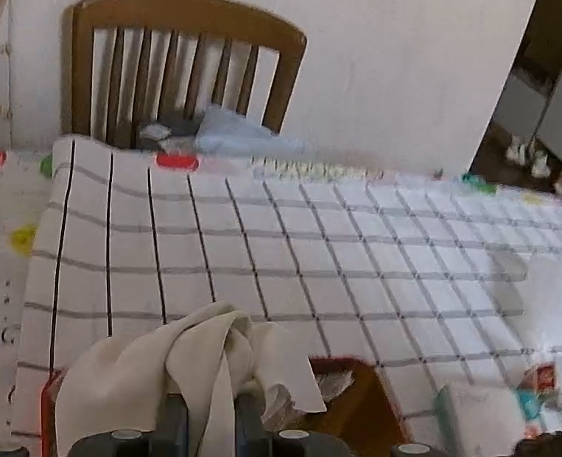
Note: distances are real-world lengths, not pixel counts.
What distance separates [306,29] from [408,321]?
917mm

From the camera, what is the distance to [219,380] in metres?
0.137

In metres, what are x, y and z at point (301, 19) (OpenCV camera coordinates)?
(0.055, -0.464, 1.170)

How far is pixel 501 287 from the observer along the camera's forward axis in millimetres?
513

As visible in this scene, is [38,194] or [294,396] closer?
[294,396]

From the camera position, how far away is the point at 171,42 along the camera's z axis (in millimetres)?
1048

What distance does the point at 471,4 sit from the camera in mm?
1270

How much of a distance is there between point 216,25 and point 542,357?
833 millimetres

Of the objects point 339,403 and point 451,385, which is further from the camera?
point 451,385

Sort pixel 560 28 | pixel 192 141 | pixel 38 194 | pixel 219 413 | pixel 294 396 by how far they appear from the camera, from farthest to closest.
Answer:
1. pixel 560 28
2. pixel 192 141
3. pixel 38 194
4. pixel 294 396
5. pixel 219 413

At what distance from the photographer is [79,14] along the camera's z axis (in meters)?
0.929

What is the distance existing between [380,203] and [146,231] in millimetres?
253

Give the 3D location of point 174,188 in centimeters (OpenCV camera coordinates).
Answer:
(-9.6, -3.7, 49.7)

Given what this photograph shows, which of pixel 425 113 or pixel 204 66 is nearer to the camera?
pixel 204 66

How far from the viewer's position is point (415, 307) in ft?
1.495

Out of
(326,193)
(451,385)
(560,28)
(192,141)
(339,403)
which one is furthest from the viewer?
(560,28)

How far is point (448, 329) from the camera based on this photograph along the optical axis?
44.3 cm

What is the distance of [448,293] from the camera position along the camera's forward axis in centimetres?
48.1

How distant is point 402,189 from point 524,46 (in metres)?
2.896

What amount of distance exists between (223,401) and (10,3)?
106.4cm

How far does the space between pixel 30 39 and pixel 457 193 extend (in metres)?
0.868

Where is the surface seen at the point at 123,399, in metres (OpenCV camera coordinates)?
(-0.043, 0.047, 0.143)

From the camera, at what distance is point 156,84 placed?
110.4cm
